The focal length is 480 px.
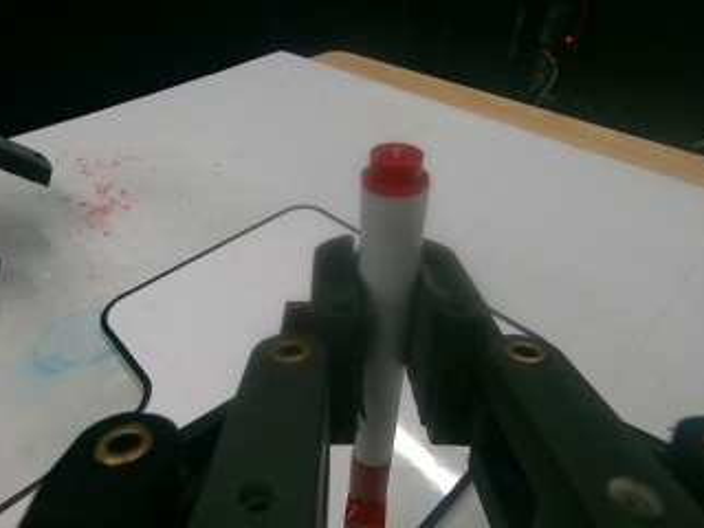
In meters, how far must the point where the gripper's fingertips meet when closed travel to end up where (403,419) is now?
0.120

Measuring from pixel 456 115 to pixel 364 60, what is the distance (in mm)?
235

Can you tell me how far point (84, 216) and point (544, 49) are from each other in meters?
1.841

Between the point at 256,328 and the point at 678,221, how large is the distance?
292 millimetres

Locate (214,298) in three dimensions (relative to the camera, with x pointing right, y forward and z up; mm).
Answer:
(-79, 273, -20)

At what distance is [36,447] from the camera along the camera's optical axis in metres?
0.209

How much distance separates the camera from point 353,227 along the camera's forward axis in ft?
1.057

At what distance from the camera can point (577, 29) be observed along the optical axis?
178.0cm

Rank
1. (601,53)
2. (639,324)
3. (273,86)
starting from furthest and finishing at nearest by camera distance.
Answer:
(601,53) > (273,86) > (639,324)

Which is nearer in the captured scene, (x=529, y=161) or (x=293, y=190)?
(x=293, y=190)

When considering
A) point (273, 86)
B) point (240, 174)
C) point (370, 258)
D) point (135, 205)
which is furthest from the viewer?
point (273, 86)

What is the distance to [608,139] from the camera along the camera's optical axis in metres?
0.458

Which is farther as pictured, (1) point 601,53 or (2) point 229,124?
(1) point 601,53

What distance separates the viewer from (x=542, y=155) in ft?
1.322

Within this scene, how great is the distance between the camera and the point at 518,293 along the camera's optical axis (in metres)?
0.278

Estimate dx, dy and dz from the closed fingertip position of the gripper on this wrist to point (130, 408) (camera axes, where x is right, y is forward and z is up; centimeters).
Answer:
(-11.1, 11.1, -6.2)

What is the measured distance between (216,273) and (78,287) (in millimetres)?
85

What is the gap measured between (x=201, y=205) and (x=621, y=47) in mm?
1791

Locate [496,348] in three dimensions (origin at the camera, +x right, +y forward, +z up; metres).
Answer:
(0.021, 0.072, -0.013)

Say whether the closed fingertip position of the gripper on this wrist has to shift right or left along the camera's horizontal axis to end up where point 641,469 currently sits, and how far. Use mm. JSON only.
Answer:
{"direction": "right", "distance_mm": 24}

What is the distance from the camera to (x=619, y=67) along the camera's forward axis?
1.664 meters

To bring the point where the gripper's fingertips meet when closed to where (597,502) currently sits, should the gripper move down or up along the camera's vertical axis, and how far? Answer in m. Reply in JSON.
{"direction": "down", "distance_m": 0.016}

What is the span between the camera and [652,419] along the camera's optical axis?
21.8 centimetres

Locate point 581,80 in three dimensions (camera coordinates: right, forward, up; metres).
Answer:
(0.859, 1.800, 0.688)

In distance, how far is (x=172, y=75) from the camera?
113.7cm

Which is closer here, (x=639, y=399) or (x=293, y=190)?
(x=639, y=399)

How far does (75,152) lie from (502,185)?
0.365 m
